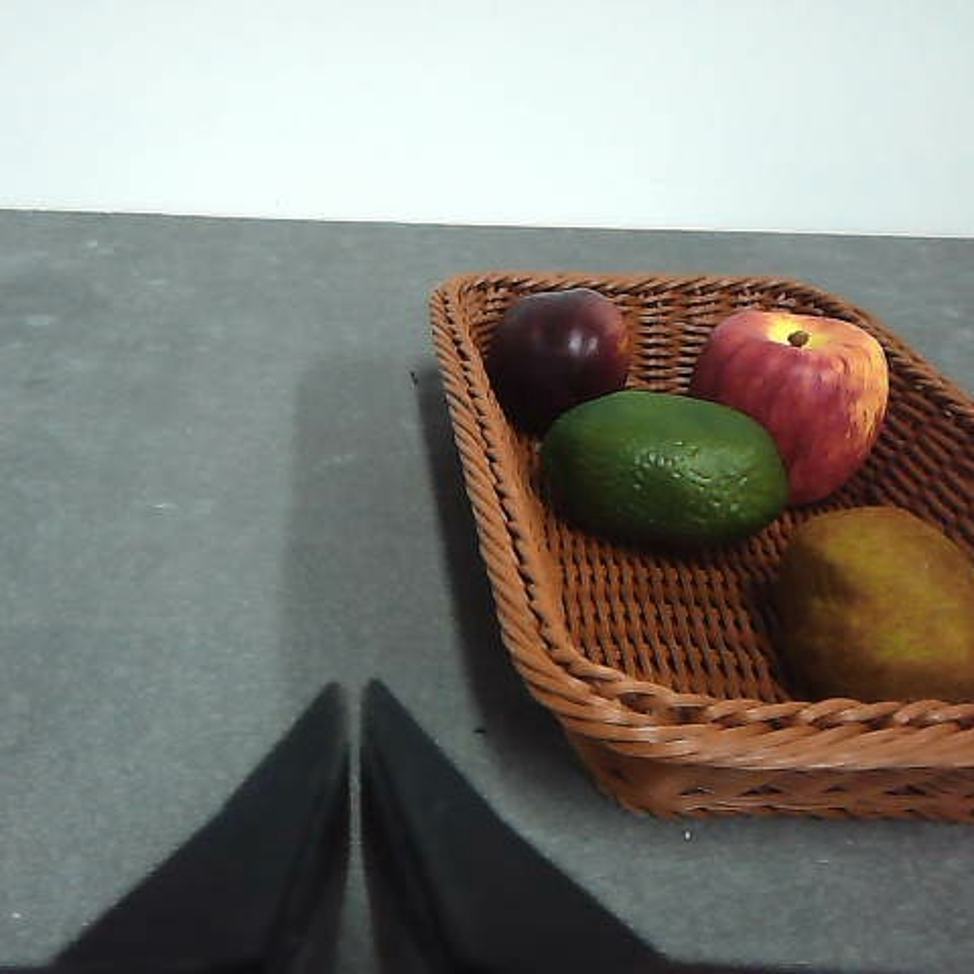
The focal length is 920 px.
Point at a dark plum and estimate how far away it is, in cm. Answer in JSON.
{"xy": [559, 352], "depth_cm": 37.8}
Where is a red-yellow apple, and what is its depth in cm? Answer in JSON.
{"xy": [788, 396], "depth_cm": 33.4}
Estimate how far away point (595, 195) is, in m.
0.71
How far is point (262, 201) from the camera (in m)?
0.69
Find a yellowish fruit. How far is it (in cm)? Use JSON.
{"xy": [879, 605], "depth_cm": 25.2}
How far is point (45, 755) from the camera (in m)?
0.26
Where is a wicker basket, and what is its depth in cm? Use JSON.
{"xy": [646, 711], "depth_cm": 20.5}
